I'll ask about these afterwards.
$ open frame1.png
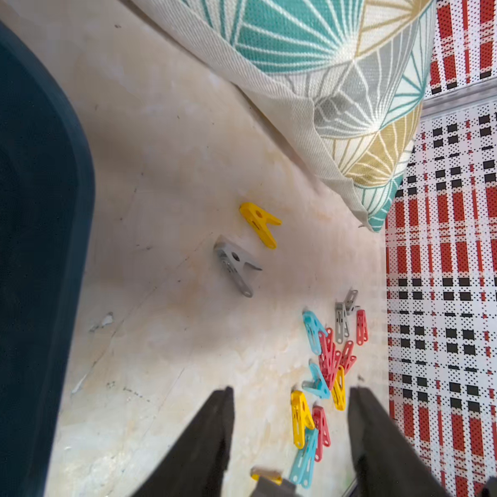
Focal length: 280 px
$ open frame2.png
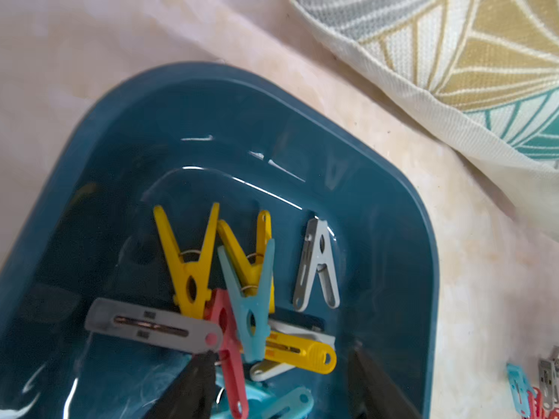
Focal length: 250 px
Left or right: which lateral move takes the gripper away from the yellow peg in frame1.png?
left
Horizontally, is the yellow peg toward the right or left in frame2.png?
left
